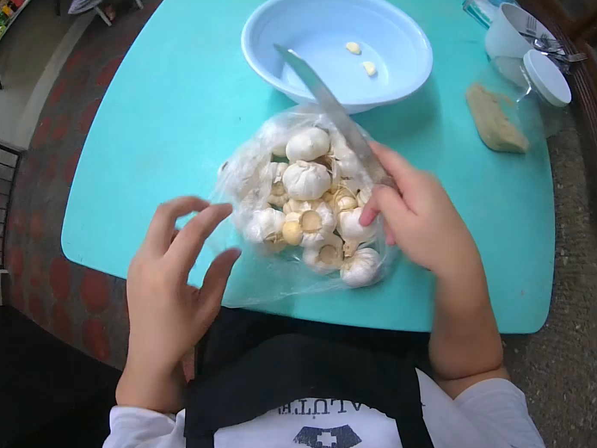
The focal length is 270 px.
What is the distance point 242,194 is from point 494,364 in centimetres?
37.8

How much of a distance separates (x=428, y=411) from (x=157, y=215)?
0.933ft

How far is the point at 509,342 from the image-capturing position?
1.425 ft

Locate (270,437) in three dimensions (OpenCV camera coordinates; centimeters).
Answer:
(-2.4, 17.0, 16.0)

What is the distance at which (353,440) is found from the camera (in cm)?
16.3

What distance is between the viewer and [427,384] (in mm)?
226

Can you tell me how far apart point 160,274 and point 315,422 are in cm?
17.7

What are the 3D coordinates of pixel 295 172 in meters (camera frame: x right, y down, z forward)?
(-0.004, -0.055, 0.279)

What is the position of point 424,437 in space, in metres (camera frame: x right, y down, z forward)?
(0.102, 0.172, 0.143)

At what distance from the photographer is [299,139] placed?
0.274 m

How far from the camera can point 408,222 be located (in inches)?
7.78

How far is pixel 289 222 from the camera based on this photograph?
273mm

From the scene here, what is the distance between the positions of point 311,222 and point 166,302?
0.158 metres

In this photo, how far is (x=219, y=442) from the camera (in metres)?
0.150

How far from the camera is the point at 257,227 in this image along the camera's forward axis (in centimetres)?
27.3

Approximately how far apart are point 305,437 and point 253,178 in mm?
264

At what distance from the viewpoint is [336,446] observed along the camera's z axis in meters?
0.159
